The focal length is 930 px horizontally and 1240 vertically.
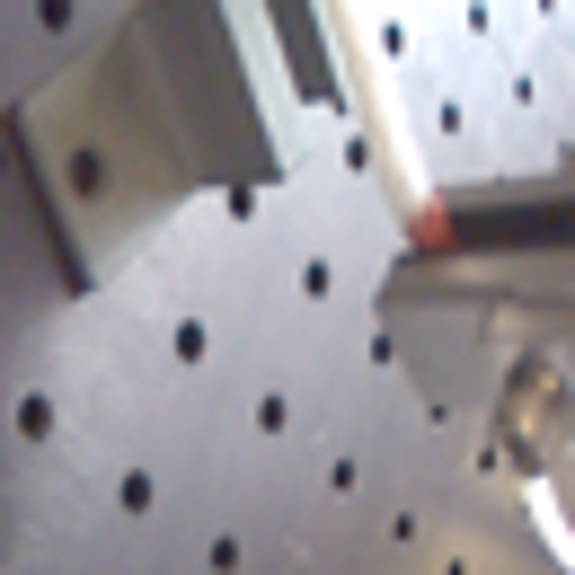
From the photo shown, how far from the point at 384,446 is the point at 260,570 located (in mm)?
42

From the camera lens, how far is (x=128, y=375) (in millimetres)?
173

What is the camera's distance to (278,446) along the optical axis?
0.651ft

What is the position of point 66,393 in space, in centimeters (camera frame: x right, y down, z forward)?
(-4.0, 1.4, 16.5)

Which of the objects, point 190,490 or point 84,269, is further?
point 190,490

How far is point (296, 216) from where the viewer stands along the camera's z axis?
0.657 ft

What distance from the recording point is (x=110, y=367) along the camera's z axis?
171mm

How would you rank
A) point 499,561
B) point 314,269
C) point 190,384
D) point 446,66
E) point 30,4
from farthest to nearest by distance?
point 499,561
point 446,66
point 314,269
point 190,384
point 30,4

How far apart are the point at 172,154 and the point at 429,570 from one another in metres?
0.111

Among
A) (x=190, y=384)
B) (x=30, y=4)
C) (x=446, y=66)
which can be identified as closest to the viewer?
(x=30, y=4)

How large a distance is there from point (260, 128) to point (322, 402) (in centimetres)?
6.4

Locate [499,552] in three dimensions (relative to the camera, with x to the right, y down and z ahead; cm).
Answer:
(6.0, 5.6, 25.5)

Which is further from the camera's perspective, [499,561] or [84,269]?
[499,561]

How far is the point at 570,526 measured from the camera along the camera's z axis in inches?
11.04

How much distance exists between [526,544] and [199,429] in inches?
4.86

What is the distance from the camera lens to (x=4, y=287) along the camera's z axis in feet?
0.511

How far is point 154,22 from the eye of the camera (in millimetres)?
165

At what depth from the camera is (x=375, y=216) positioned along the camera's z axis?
21.7cm

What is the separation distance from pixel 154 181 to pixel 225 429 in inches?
1.66

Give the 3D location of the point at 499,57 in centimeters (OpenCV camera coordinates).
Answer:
(5.9, -4.7, 24.9)

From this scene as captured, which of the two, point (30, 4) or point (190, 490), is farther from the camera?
point (190, 490)

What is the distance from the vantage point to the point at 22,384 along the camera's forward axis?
0.520 feet

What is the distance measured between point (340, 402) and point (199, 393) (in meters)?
0.040
